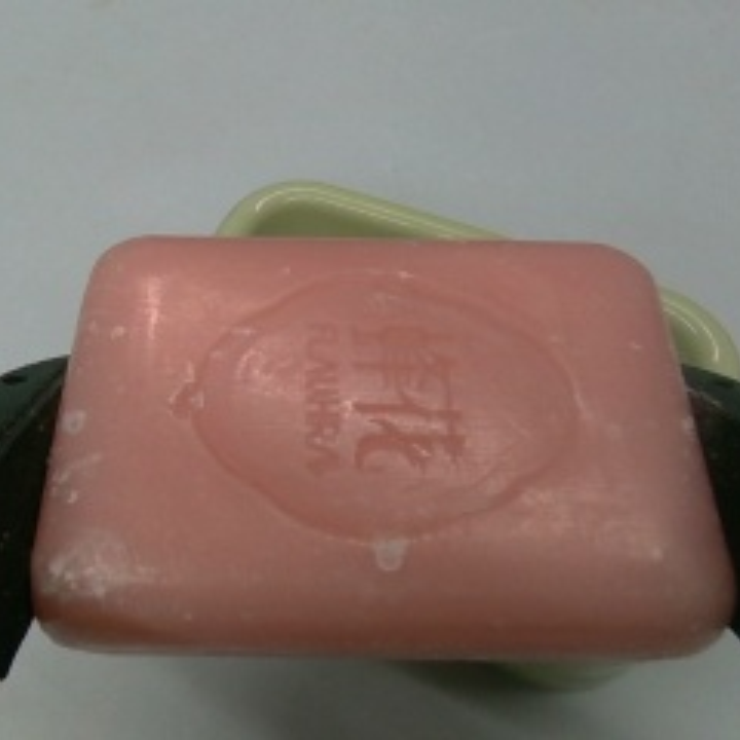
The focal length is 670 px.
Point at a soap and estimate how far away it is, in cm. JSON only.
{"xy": [377, 470], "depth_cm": 7.1}
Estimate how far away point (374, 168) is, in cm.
22.0
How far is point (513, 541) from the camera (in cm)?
6.8
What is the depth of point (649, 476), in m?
0.07
